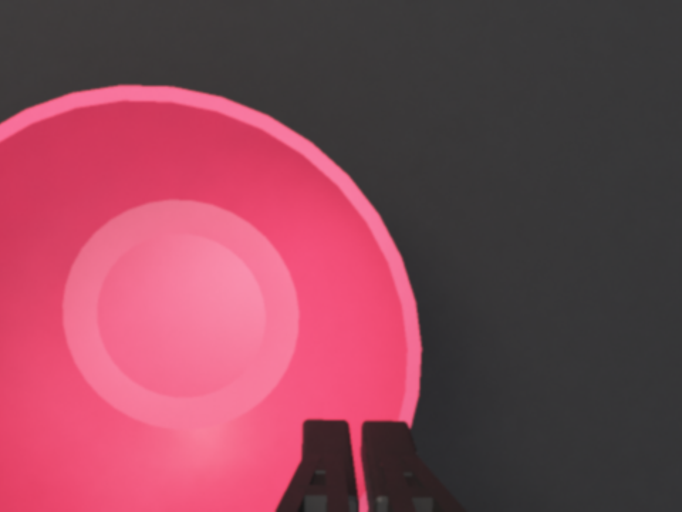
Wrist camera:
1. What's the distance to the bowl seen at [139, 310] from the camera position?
It's 20.3 cm away.
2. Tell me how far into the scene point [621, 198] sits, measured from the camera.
Depth: 20.6 cm.
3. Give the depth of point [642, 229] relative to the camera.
Approximately 20.8 cm.
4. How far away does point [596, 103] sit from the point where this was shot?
20.1 cm from the camera.
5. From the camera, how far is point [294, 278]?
20.1 cm, roughly.
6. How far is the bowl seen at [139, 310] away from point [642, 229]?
approx 14.1 cm
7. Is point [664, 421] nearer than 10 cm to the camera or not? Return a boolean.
false
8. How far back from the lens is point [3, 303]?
I'd say 19.0 cm.
